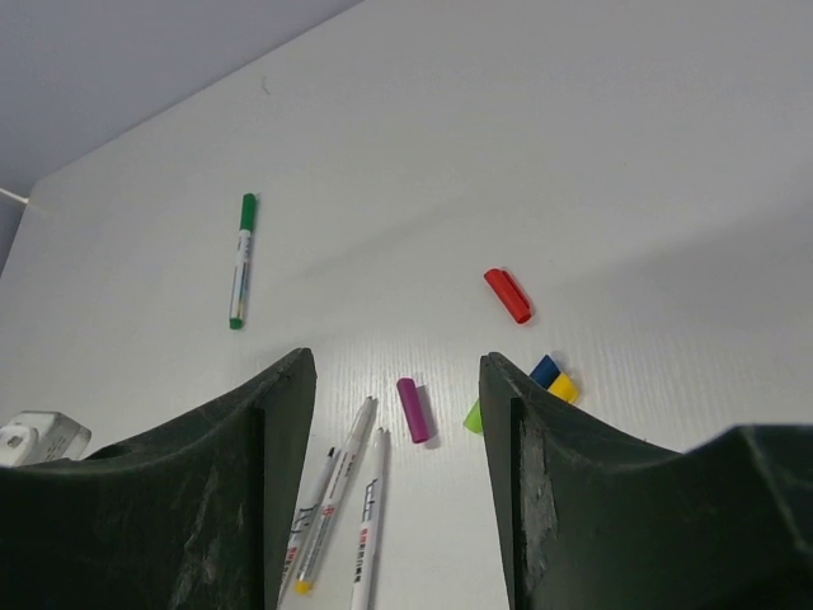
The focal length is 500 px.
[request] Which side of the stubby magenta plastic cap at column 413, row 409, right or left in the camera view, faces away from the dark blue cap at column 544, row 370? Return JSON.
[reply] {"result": "left"}
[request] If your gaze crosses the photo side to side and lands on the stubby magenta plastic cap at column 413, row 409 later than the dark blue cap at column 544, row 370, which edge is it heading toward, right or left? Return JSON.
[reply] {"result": "left"}
